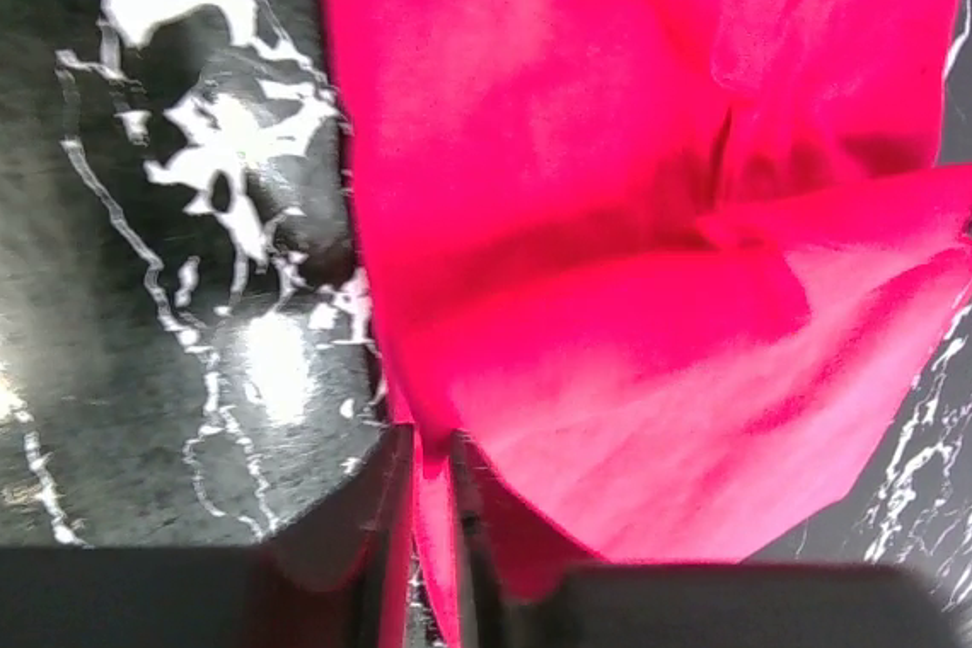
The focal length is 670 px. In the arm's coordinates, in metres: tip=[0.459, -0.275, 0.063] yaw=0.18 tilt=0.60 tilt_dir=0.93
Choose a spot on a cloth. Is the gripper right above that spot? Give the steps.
Cloth: pixel (624, 278)
Going straight down, the gripper lands at: (358, 353)
Offset right in the image: about 0.077 m
Offset up in the image: about 0.016 m
Image right, in the arm's axes = (cos(yaw), sin(yaw)) = (cos(0.18), sin(0.18)) = (0.984, 0.179)
Image up, in the arm's axes = (-sin(yaw), cos(yaw)) = (-0.179, 0.984)
Move = offset right * image right + offset up * image up = 0.077 * (0.984, 0.179) + 0.016 * (-0.179, 0.984) = (0.073, 0.030) m
New position = tip + move = (0.459, -0.275) + (0.073, 0.030) = (0.532, -0.245) m
Distance to move = sqrt(0.073^2 + 0.030^2) = 0.079 m
Lined up (within 0.02 m)? 0.079 >= 0.02, so no
